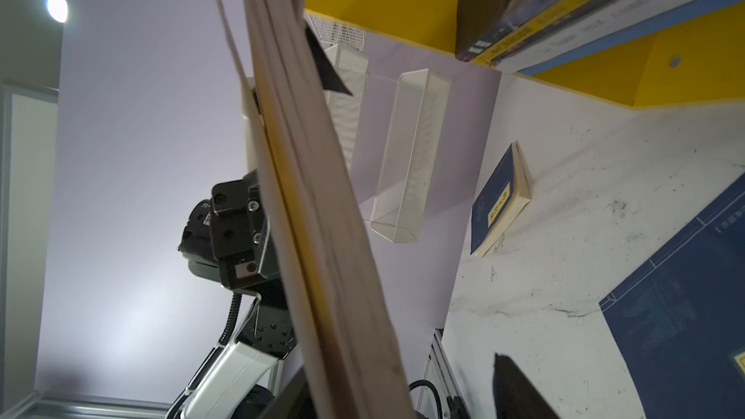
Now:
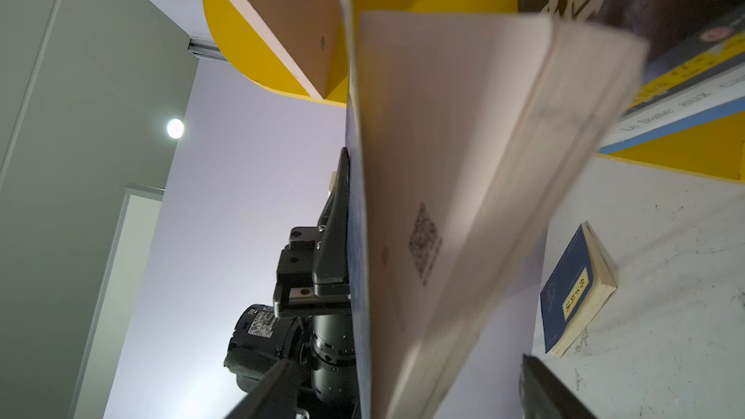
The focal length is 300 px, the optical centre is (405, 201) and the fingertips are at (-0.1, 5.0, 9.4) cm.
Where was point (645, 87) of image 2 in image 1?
[549, 9]
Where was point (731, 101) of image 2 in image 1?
[621, 30]
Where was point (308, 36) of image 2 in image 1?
out of view
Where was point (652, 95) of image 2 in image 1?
[556, 18]
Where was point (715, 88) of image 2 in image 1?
[607, 17]
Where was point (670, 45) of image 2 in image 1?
out of view
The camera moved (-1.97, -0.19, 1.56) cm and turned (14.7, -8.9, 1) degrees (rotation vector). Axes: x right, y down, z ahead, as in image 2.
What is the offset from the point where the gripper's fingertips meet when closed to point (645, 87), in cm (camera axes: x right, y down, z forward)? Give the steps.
Match in image 1: (549, 9)
Lens distortion: small
Without the rotation = (549, 9) rotated by (-14.7, 8.9, -1) degrees = (586, 90)
Parallax in x = 586 - 645 = -59 px
Pixels from centre = 586 - 405 = 181 px
Depth = (focal length · move right - pixels from centre · move ahead) / parallax = (300 · (-1.97) - 181 · 1.56) / (-59) = (-591 - 282.36) / (-59) = -873.36 / (-59) = 14.8 cm
Right of the camera ≈ 12.0 cm
Down from the camera ≈ -5.3 cm
Offset = (right, down, depth) - fingertips = (12.0, -5.3, 14.8) - (-0.1, 5.0, 9.4) = (12.1, -10.3, 5.4) cm
Between the fingers? no
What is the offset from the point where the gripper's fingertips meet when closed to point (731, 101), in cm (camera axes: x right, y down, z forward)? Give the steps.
Match in image 1: (621, 30)
Lens distortion: small
Without the rotation = (621, 30) rotated by (-14.7, 8.9, -1) degrees = (668, 102)
Parallax in x = 668 - 731 = -63 px
Pixels from centre = 668 - 405 = 263 px
Depth = (focal length · move right - pixels from centre · move ahead) / parallax = (300 · (-1.97) - 263 · 1.56) / (-63) = (-591 - 410.28) / (-63) = -1001.28 / (-63) = 15.9 cm
Right of the camera ≈ 17.5 cm
Down from the camera ≈ -5.0 cm
Offset = (right, down, depth) - fingertips = (17.5, -5.0, 15.9) - (-0.1, 5.0, 9.4) = (17.6, -10.0, 6.5) cm
Between the fingers? no
